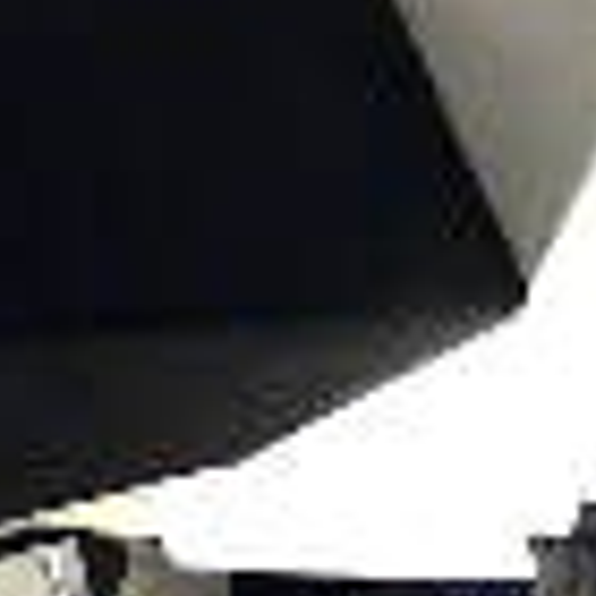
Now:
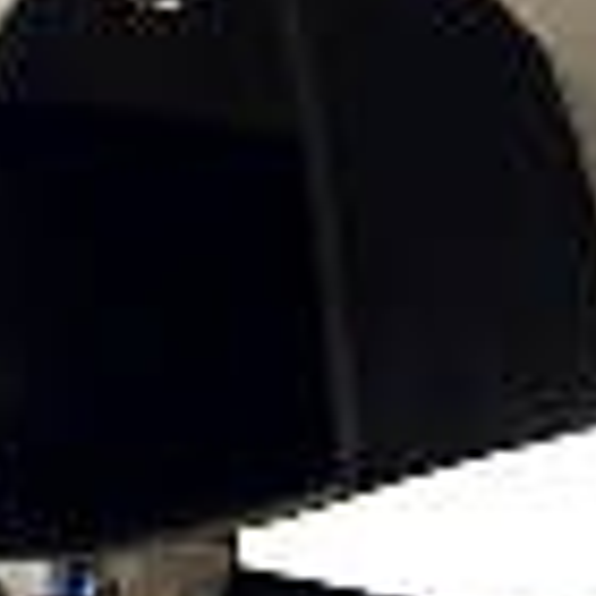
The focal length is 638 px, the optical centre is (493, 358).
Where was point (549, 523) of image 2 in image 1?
[448, 464]
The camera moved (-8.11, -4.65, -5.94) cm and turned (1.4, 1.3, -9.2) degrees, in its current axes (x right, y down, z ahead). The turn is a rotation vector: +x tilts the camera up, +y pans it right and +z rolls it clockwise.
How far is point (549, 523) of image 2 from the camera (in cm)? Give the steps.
Same point in image 1: (448, 464)
Lens distortion: small
Corrected for the turn = (448, 464) rotated by (-1.4, -1.3, 9.2) degrees = (416, 470)
Shift in x = 416 − 549 = -133 px
Pixels from centre = 416 − 493 = -77 px
Depth = (focal length × move right − pixels from centre × move ahead) ÷ shift = (638 × (-8.11) − (-77) × (-5.94)) ÷ (-133) = (-5174.18 − 457.38) ÷ (-133) = -5631.56 ÷ (-133) = 42.3 cm
